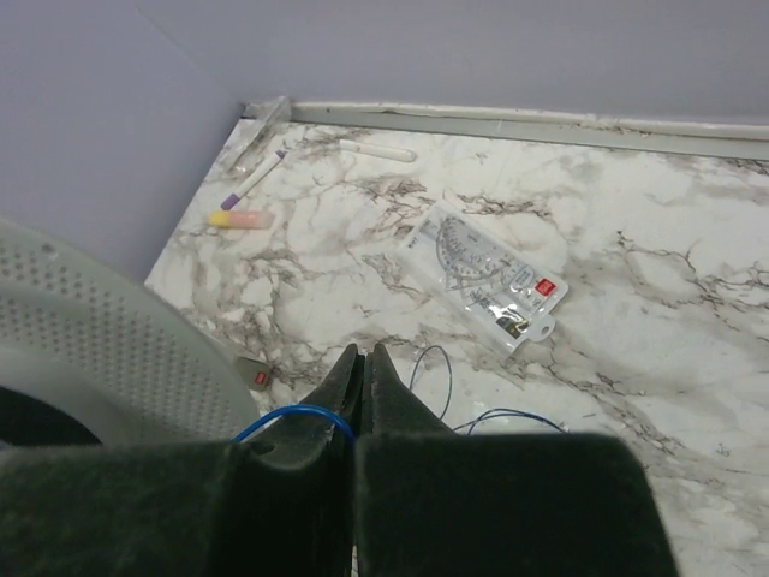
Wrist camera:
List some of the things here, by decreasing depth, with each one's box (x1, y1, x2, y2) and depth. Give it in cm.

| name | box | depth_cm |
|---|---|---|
| clear plastic package | [219, 96, 291, 172] | 72.6 |
| white pen | [220, 150, 286, 210] | 67.8 |
| white pen | [339, 139, 417, 162] | 54.3 |
| clear plastic package | [398, 201, 568, 356] | 41.2 |
| white perforated plastic object | [0, 219, 258, 445] | 14.9 |

